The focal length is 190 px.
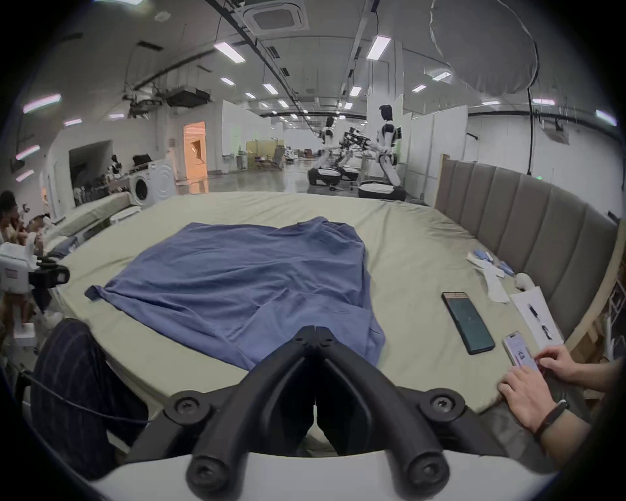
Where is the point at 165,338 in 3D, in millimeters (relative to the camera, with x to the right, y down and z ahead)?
(-250, 148, 226)

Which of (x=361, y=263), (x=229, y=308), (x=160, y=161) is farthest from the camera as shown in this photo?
(x=160, y=161)

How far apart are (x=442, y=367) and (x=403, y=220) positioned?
69.8 centimetres

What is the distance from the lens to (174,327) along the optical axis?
0.241 m

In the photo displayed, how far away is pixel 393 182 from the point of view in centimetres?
248.1

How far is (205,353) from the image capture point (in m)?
0.222

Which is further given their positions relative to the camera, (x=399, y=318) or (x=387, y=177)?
(x=387, y=177)

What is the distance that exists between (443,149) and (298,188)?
2.990 meters

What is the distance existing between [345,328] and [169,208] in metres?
1.179

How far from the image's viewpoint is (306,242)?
0.525 metres

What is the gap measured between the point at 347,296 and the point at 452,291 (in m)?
0.268

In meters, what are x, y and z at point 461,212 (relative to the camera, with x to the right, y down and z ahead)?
(0.792, -0.205, 0.772)

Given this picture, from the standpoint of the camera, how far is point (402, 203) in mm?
1093

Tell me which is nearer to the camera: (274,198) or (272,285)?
(272,285)

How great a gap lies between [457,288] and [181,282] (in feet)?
2.080

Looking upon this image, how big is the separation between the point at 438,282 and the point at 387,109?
2.750 metres

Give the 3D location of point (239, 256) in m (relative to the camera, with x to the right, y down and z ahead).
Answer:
(-0.184, 0.014, 0.444)

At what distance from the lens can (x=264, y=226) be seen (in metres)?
0.599

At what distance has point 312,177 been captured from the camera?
3.921 meters

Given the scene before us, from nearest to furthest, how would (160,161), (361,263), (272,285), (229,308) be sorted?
(229,308) → (272,285) → (361,263) → (160,161)

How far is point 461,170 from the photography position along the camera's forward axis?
0.740 m

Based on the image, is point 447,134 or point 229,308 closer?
point 229,308

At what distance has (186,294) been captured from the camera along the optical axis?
0.299 meters
